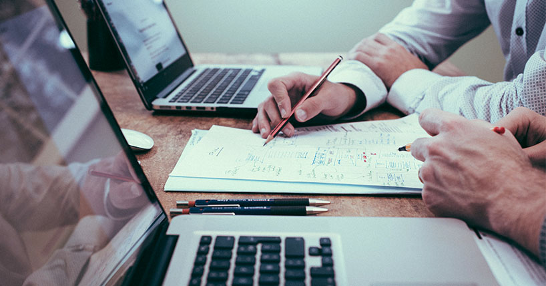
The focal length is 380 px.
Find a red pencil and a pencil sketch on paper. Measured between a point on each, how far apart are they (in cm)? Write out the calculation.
Red pencil: pixel (303, 99), depth ≈ 46.7 cm
Pencil sketch on paper: pixel (307, 156), depth ≈ 40.5 cm
Offset in the image plane ≈ 6.8 cm
Depth offset = 46.7 - 40.5 = 6.2 cm
Distance = √(offset in the image plane² + depth offset²) = √(6.8² + 6.2²) = 9.2 cm
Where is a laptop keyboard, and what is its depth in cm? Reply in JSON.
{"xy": [219, 86], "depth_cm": 58.0}
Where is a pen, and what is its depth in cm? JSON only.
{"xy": [249, 211], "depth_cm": 32.5}
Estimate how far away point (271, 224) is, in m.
0.30
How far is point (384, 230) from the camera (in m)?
0.30
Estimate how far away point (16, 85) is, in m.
0.24
